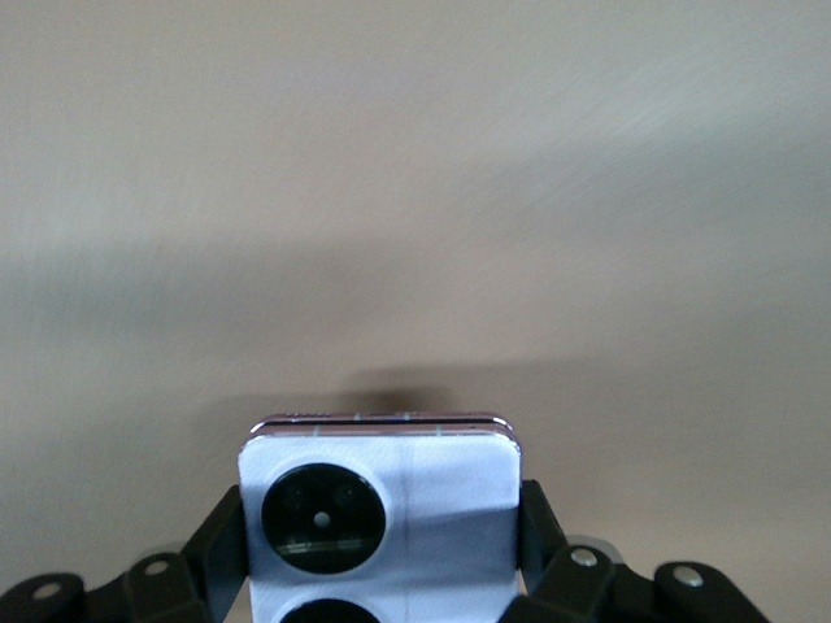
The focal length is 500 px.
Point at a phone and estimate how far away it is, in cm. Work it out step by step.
Position in the image: (381, 521)
Edge pixels: (246, 517), (517, 517)
Size in pixels = 517 - 246 = 271 px
Actual size ~ 7.0 cm
Depth = focal length * actual size / size in pixels = 500 * 7.0 / 271 = 12.9 cm
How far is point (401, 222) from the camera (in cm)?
16.6
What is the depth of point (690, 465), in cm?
18.7
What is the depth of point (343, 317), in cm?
17.1
